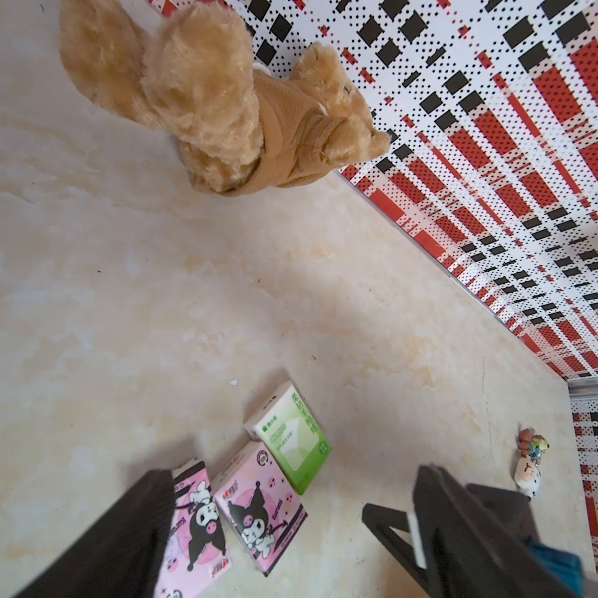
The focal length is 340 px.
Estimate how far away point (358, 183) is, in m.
0.553
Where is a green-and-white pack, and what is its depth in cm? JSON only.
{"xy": [283, 424], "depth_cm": 29.6}
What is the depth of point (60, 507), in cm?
21.5
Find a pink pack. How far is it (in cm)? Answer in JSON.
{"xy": [260, 505], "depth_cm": 26.4}
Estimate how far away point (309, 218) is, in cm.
43.2
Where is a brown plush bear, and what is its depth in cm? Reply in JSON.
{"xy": [263, 131], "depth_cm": 27.8}
